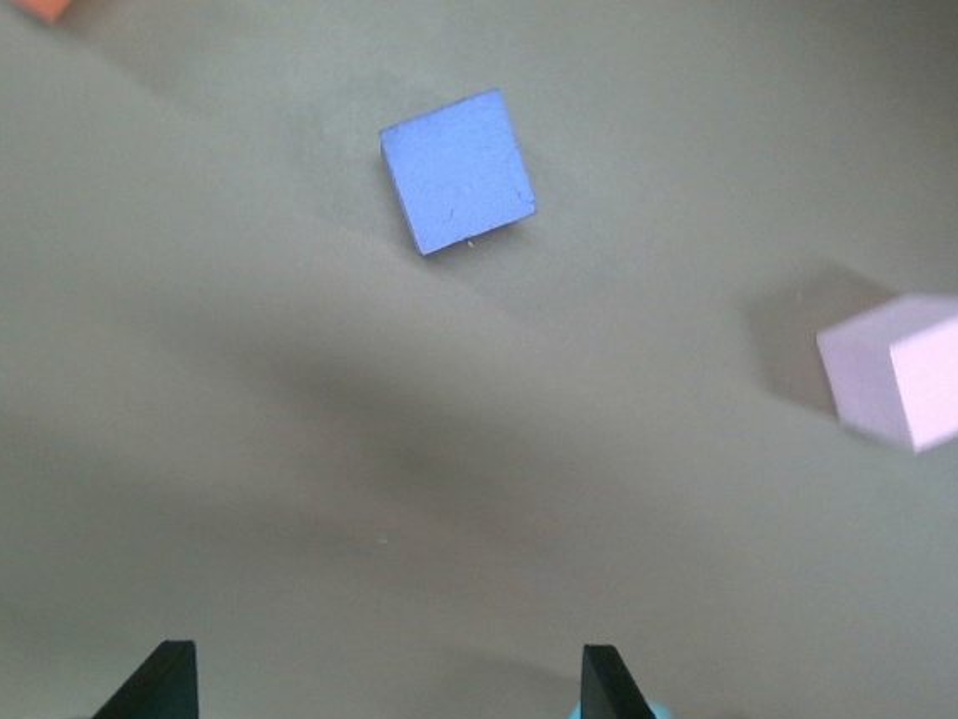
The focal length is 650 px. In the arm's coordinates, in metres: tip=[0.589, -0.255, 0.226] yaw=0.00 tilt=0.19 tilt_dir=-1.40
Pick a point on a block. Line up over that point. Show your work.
Block: at (455, 164)
Spot straight below the gripper: (401, 409)
Gap right in the picture ≈ 0.029 m
Gap up in the picture ≈ 0.131 m
Picture right, in the arm's axes = (cos(yaw), sin(yaw)) = (cos(0.00), sin(0.00)) = (1.000, 0.000)
Picture up, in the arm's axes = (-sin(yaw), cos(yaw)) = (0.000, 1.000)
Move = gap right × picture right + gap up × picture up = 0.029 × (1.000, 0.000) + 0.131 × (0.000, 1.000) = (0.029, 0.131) m
Goal = tip + move = (0.589, -0.255) + (0.029, 0.131) = (0.618, -0.124) m
Distance to move = √(0.029² + 0.131²) = 0.134 m
Lined up to begin with (within 0.02 m)? 0.134 ≥ 0.02, so no
